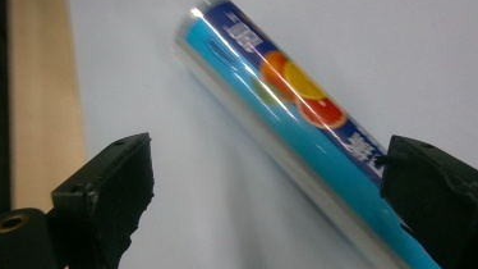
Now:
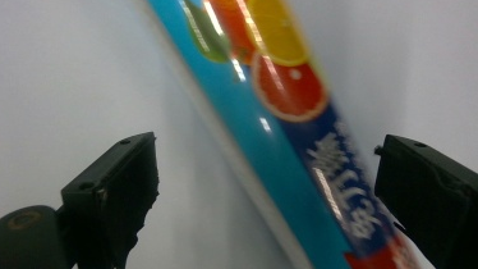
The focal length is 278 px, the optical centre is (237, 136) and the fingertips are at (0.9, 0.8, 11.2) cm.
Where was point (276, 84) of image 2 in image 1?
[312, 110]
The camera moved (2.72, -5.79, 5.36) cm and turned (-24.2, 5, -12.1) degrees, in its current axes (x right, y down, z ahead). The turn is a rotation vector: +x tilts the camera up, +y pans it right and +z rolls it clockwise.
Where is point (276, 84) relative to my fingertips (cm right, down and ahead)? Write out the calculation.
Same point in image 1: (312, 110)
Lens distortion: small
With the camera's turn undone = (312, 110) rotated by (24.2, -5, 12.1) degrees = (312, -2)
Parallax in y = -2 - 84 = -86 px
Pixels from centre = -2 - 136 = -138 px
Depth = (focal length × move down - pixels from centre × move ahead) / parallax = (278 × (-5.79) - (-138) × 5.36) / (-86) = (-1609.62 - (-739.68)) / (-86) = -869.94 / (-86) = 10.1 cm
Right of the camera = (x - centre x) × depth / focal length = (276 - 237) × 10.1 / 278 = 1.4 cm
Down from the camera = (y - centre y) × depth / focal length = (84 - 136) × 10.1 / 278 = -1.9 cm
From the fingertips = (right, down, depth) - fingertips = (1.4, -1.9, 10.1) - (0.9, 0.8, 11.2) = (0.5, -2.7, -1.1) cm
Between the fingers? no
